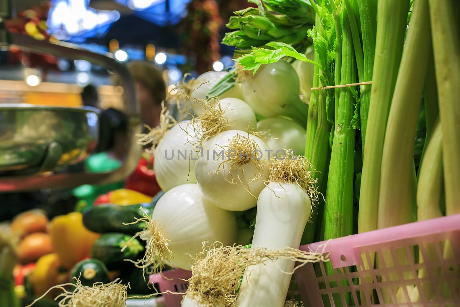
<question>Depth reading at the spot at (x=417, y=15)? Tell me briefly.</question>
<answer>About 13.7 in from the camera.</answer>
<question>Which is closest to the camera between the spot at (x=404, y=83) and the white onion near (x=191, y=223)? Tell me briefly.</question>
<answer>The spot at (x=404, y=83).</answer>
<question>Need to know the nearer one: the yellow bell pepper near (x=123, y=198) or the spot at (x=346, y=16). Answer in a sentence.</question>
<answer>The nearer one is the spot at (x=346, y=16).</answer>
<question>Can you measure the white onion near (x=191, y=223) to the yellow bell pepper near (x=123, y=198)? Tell me briefly.</question>
<answer>18.3 in</answer>
<question>how far away is the spot at (x=115, y=135) from the camera in this shot
Answer in a sentence.</question>
<answer>The camera is 43.3 in from the spot at (x=115, y=135).</answer>
<question>How far apart, point to point, are the spot at (x=417, y=15) and the spot at (x=346, y=16)? Answer in a sentence.</question>
<answer>It's about 3.1 in.</answer>
<question>In three-dimensional space, how far apart are the spot at (x=404, y=83) and the spot at (x=115, y=135)? Tell me briefly.</question>
<answer>33.5 in or so.</answer>
